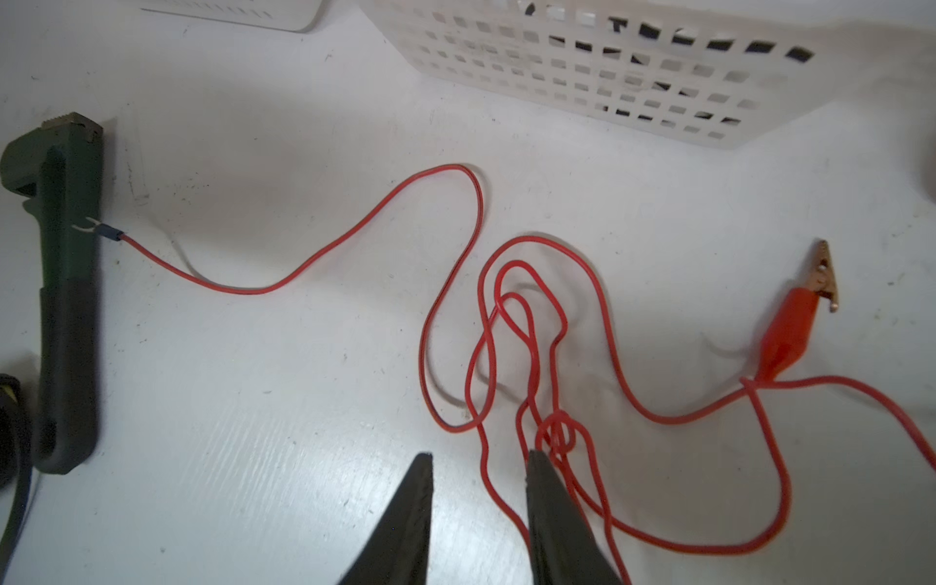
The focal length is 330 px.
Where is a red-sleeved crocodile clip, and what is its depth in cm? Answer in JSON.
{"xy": [785, 342], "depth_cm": 13.9}
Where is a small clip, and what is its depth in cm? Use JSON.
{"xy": [820, 283], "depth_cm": 14.4}
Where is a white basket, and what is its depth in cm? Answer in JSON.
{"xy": [693, 76], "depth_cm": 11.7}
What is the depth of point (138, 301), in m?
0.21
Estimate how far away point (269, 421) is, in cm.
17.9
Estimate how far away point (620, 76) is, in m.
0.13
